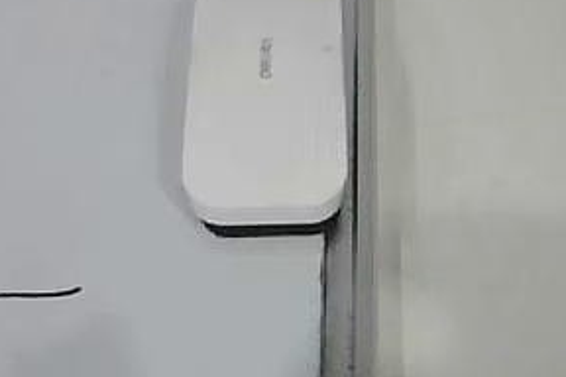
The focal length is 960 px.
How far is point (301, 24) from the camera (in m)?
0.388
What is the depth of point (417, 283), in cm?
36.0
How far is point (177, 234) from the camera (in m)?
0.367
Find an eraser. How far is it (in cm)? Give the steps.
Location: (266, 103)
Edges: (184, 100), (343, 94)
Span in the image = √((343 - 184)² + (100 - 94)²) = 159 px
Physical span ≈ 6.1 cm
Depth = focal length × physical span / span in the image = 960 × 6.1 / 159 = 36.8 cm
